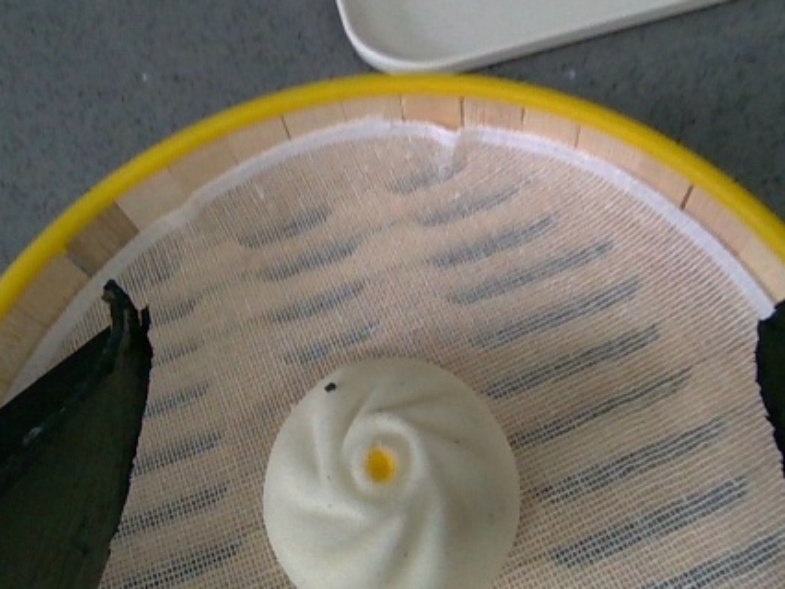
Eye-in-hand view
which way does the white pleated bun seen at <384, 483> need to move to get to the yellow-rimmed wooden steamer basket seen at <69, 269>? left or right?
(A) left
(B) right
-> A
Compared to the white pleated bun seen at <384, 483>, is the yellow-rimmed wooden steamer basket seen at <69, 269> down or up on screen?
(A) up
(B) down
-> A
